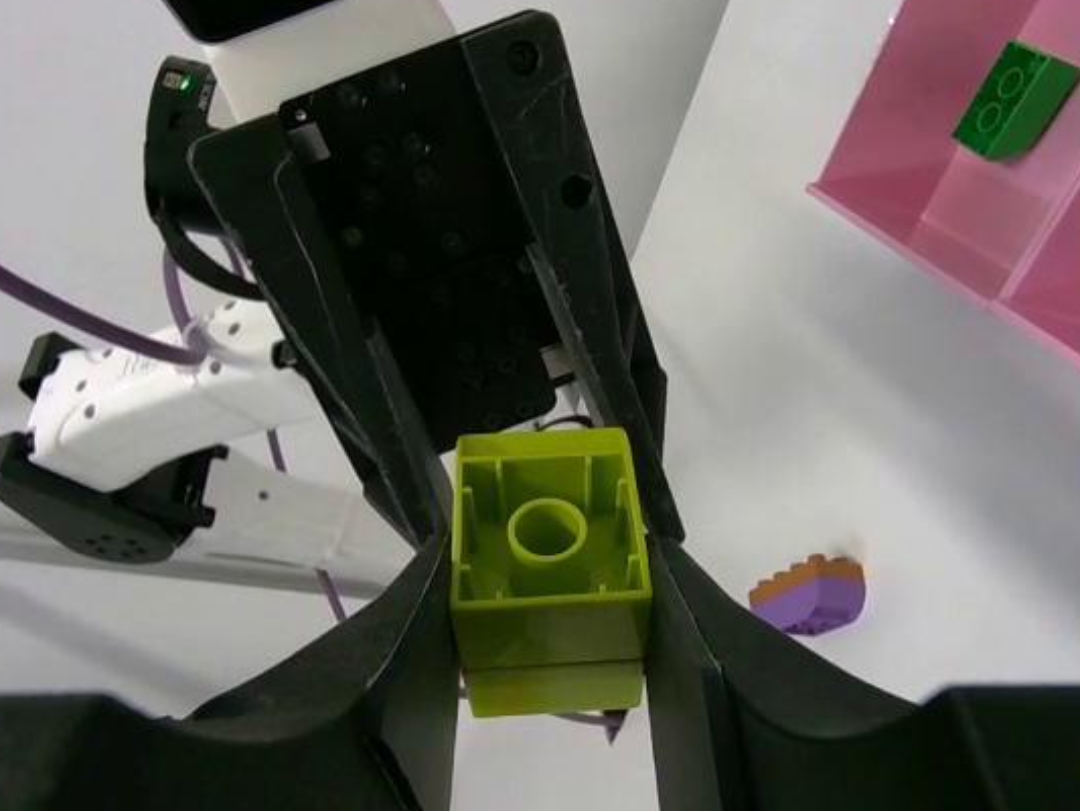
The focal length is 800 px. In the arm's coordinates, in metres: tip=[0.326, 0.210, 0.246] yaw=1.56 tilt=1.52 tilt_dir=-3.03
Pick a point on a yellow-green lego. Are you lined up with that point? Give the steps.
Yellow-green lego: pixel (562, 513)
Where the gripper would land if lowered straight down: (555, 549)
Error right in the image ≈ 0.014 m
Error up in the image ≈ 0.000 m
Image right, in the arm's axes = (cos(yaw), sin(yaw)) = (cos(1.56), sin(1.56)) = (0.011, 1.000)
Image up, in the arm's axes = (-sin(yaw), cos(yaw)) = (-1.000, 0.011)
Move = error right · image right + error up · image up = 0.014 · (0.011, 1.000) + 0.000 · (-1.000, 0.011) = (0.000, 0.014) m
Goal = tip + move = (0.326, 0.210) + (0.000, 0.014) = (0.326, 0.224) m
Distance to move = √(0.000² + 0.014²) = 0.014 m
Lined up (within 0.02 m)? 0.014 < 0.02, so yes
